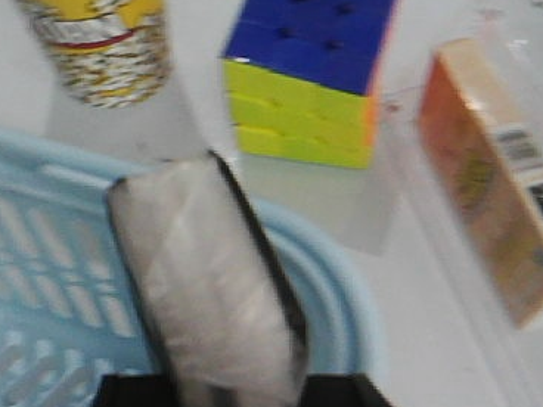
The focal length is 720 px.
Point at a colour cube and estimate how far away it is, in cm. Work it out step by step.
Pixel: (303, 53)
Opposite edges: (225, 49), (378, 73)
Size in pixels = sqrt((378 - 225)**2 + (73 - 49)**2) = 155 px
Real size ~ 9.0 cm
Distance from the camera = focal length * real size / size in pixels = 720 * 9.0 / 155 = 41.8 cm
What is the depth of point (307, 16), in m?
0.437
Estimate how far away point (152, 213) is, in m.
0.105
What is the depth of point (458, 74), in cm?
42.1
